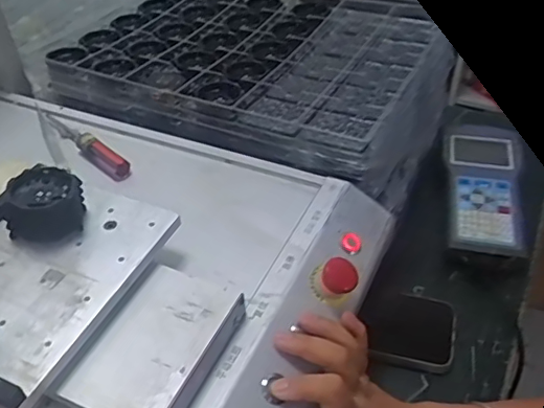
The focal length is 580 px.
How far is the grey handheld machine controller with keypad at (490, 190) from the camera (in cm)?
69.6
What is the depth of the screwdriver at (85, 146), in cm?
59.5
